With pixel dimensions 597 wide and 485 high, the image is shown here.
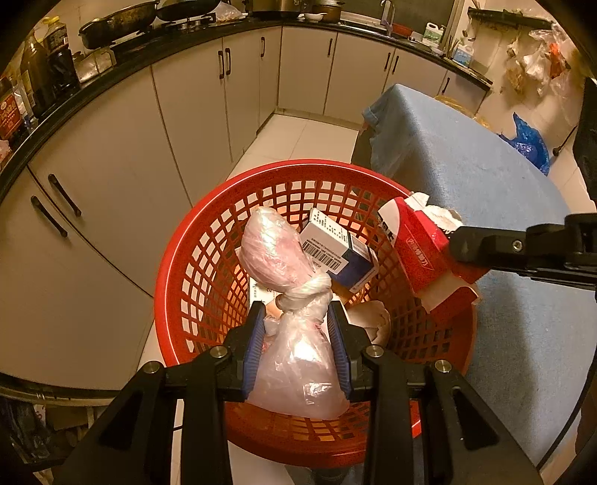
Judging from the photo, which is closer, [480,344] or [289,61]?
[480,344]

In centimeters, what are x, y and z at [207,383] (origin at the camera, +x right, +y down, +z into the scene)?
(-2.8, 4.3, 6.0)

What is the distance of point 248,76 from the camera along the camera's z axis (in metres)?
0.901

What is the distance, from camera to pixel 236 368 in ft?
0.237

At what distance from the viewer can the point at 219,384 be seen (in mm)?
64

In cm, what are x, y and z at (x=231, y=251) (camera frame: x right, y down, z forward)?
(-5.6, 0.2, 19.3)

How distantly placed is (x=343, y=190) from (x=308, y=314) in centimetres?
12.6

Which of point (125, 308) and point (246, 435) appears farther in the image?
point (125, 308)

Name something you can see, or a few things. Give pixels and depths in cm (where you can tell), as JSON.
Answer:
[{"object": "red basket", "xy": [194, 269], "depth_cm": 14.9}, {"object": "blue-and-white box", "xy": [338, 250], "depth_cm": 18.9}, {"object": "knotted clear plastic bag", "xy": [289, 299]}]

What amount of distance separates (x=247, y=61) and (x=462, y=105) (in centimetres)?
141.8

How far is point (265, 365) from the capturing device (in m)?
0.092

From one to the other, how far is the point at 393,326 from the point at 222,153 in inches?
40.91

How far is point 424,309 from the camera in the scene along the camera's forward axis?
0.167 meters

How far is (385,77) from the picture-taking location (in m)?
1.111

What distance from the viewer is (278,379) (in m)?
0.088

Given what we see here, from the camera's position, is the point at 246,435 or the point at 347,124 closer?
the point at 246,435

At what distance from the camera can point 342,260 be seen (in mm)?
193

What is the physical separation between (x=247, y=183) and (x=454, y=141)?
12.43 inches
